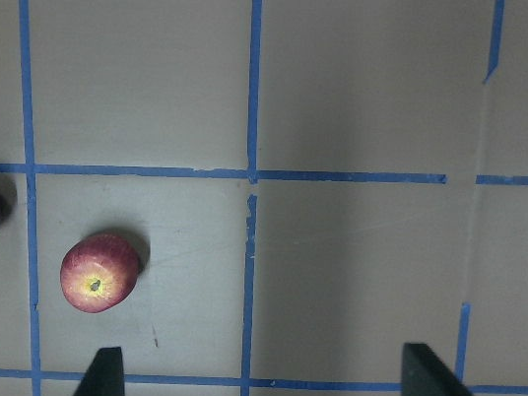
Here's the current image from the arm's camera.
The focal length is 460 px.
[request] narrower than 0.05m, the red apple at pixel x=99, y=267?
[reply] No
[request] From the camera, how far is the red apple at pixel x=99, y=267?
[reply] 44.5cm
